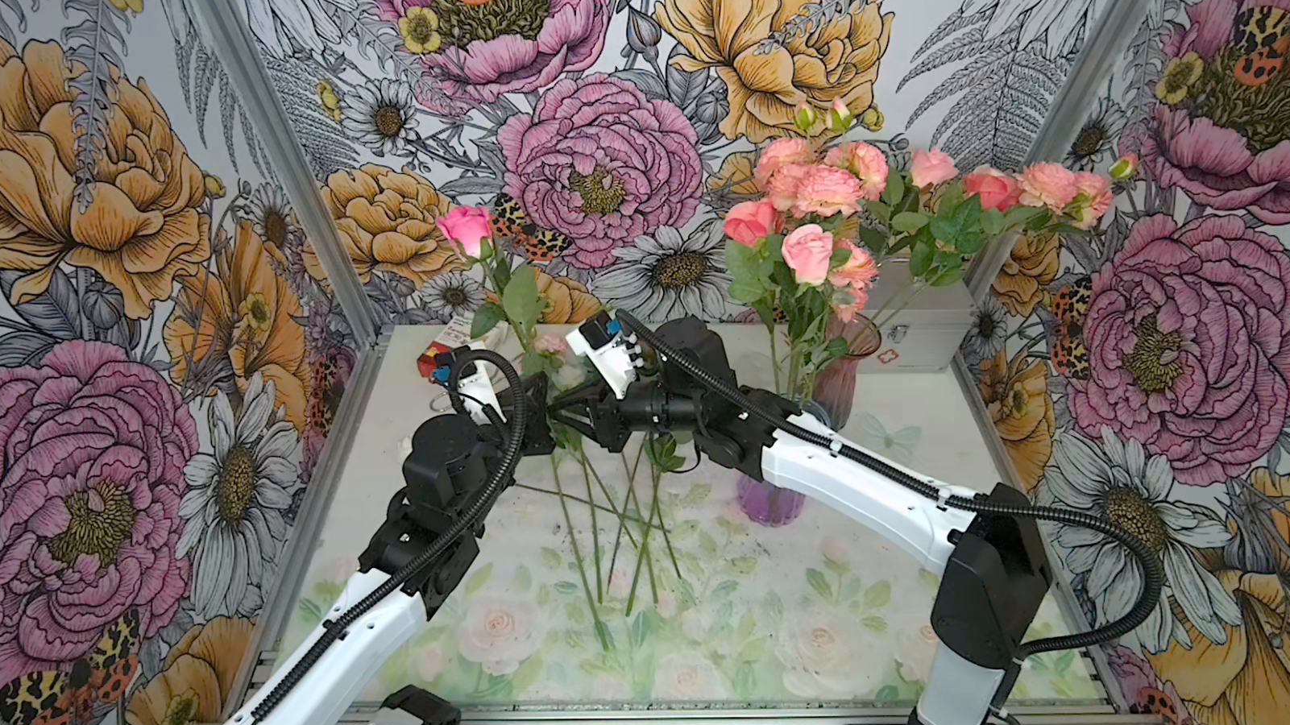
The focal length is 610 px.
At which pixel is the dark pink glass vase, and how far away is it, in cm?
(836, 377), 98.2 cm
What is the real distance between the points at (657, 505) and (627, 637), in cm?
20.6
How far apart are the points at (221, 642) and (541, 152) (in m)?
0.85
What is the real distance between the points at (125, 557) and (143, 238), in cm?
36.0
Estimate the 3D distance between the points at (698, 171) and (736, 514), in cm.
56.5
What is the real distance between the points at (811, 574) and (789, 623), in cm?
8.3
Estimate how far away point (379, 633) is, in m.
0.49
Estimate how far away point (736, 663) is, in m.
0.83
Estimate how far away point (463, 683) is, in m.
0.82
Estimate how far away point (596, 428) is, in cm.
69.1
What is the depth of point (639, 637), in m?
0.85
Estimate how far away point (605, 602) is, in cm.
88.3
